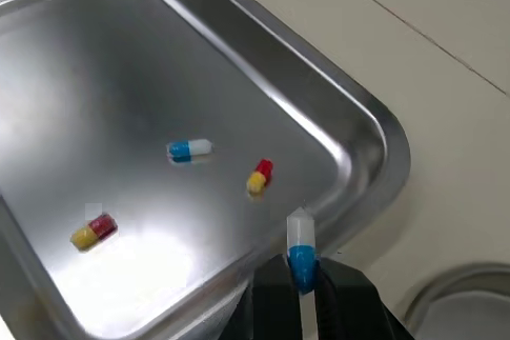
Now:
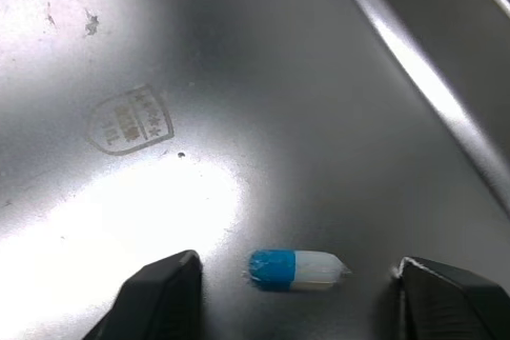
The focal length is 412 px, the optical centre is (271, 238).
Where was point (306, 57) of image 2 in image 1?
[184, 62]
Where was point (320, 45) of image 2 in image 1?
[191, 56]
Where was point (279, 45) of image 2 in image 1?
[170, 60]
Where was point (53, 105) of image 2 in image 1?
[65, 105]
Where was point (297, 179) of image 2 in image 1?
[188, 113]
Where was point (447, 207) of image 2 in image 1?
[261, 112]
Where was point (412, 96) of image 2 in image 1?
[240, 70]
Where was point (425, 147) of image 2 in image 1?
[248, 90]
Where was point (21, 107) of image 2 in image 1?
[50, 108]
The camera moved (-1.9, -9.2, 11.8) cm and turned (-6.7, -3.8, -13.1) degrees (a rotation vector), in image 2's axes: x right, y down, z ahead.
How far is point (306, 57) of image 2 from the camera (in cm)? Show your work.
Match in image 1: (184, 62)
Lens distortion: small
Without the rotation = (184, 62) rotated by (6.7, 3.8, 13.1) degrees = (257, -9)
Disparity in y = -9 - 57 = -66 px
Pixels from centre = -9 - 238 = -247 px
Depth = (focal length * move down - pixels from centre * move ahead) / disparity = (412 * (-9.2) - (-247) * 11.8) / (-66) = (-3790.4 - (-2914.6)) / (-66) = -875.8 / (-66) = 13.3 cm
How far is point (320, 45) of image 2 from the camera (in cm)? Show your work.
Match in image 1: (191, 56)
Lens distortion: small
Without the rotation = (191, 56) rotated by (6.7, 3.8, 13.1) degrees = (266, -14)
Disparity in y = -14 - 45 = -59 px
Pixels from centre = -14 - 238 = -252 px
Depth = (focal length * move down - pixels from centre * move ahead) / disparity = (412 * (-9.2) - (-252) * 11.8) / (-59) = (-3790.4 - (-2973.6)) / (-59) = -816.8 / (-59) = 13.8 cm
